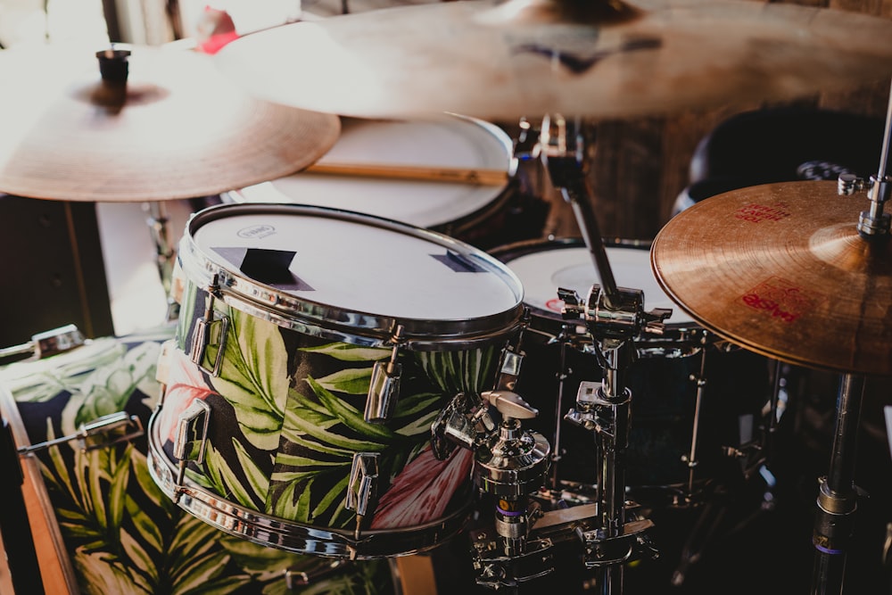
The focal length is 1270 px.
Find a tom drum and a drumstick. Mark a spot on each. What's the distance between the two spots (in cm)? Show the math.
Tom drum: pixel (326, 377), depth ≈ 108.7 cm
Drumstick: pixel (414, 173), depth ≈ 165.6 cm
Gap across the image ≈ 23.8 cm
Depth gap = 165.6 - 108.7 = 56.9 cm
Total distance = √(gap across the image² + depth gap²) = √(23.8² + 56.9²) = 61.7 cm
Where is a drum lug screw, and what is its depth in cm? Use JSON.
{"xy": [208, 333], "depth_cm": 111.0}
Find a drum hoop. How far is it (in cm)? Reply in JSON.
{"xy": [335, 315], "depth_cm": 105.7}
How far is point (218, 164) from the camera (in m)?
1.293
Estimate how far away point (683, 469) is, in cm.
128.5
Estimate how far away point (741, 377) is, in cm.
127.3
